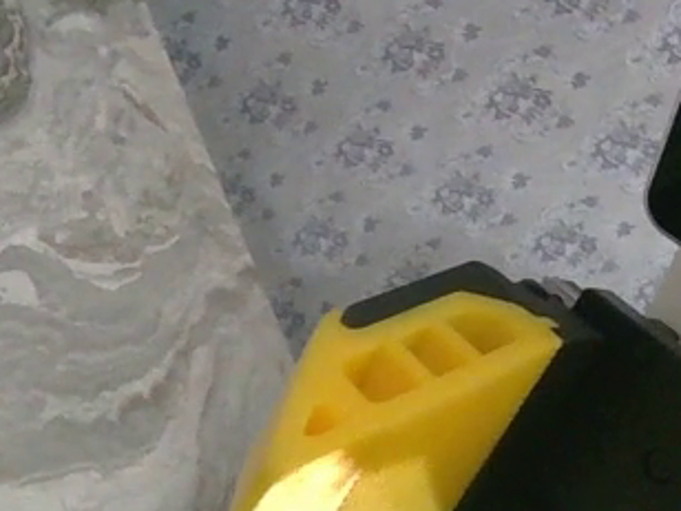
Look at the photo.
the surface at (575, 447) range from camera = 16.7 cm
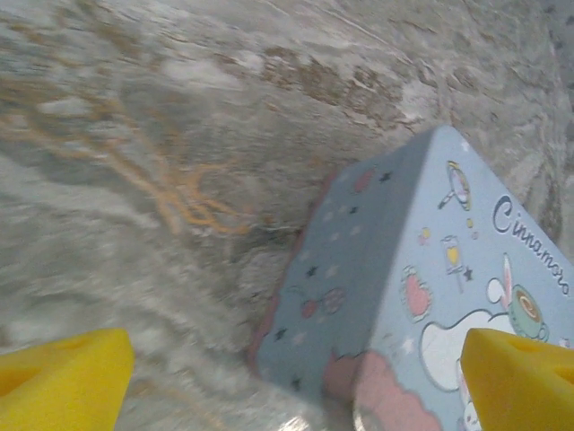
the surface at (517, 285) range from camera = 16.2 cm
